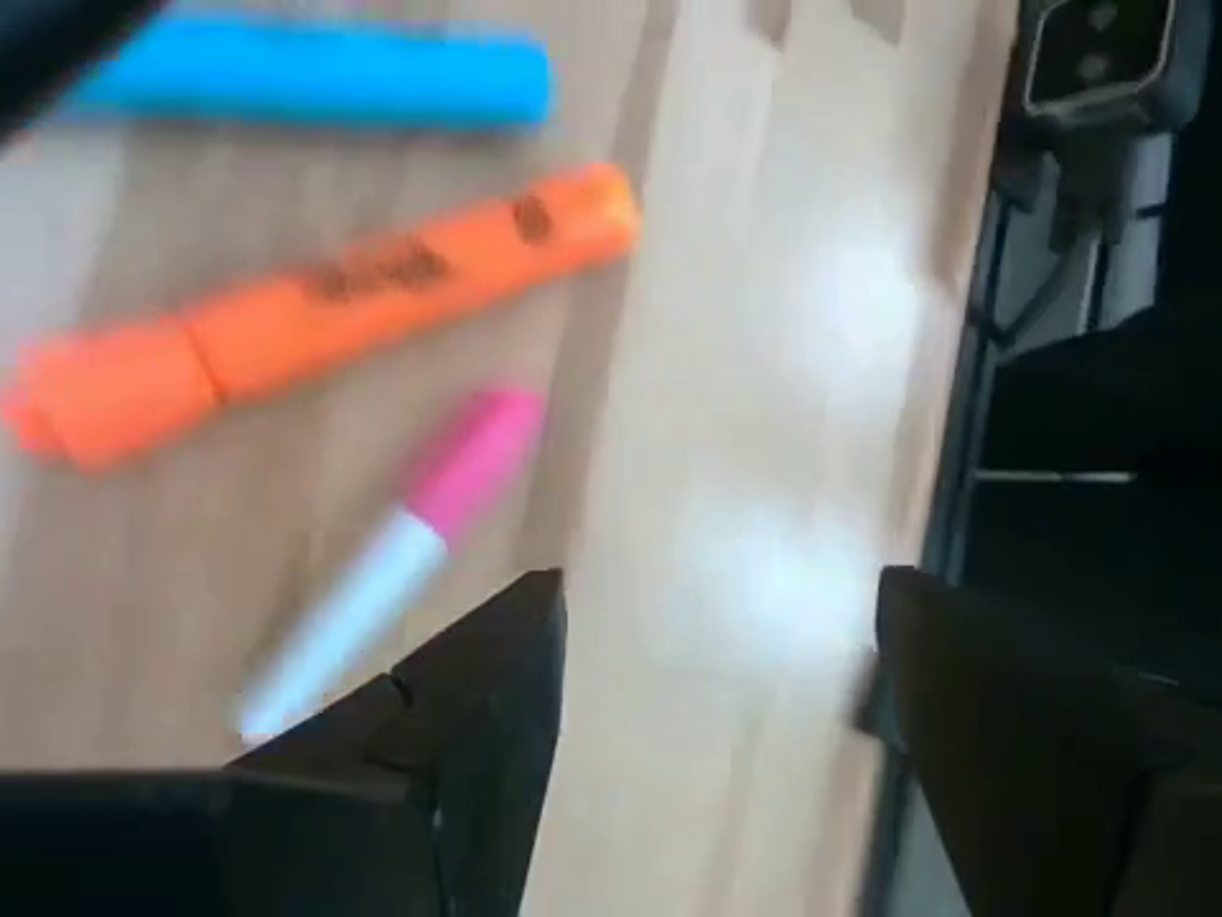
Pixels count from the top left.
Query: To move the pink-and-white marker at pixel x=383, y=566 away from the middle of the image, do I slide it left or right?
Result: Left
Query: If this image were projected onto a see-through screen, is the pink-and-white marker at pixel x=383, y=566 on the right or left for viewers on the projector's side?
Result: Left
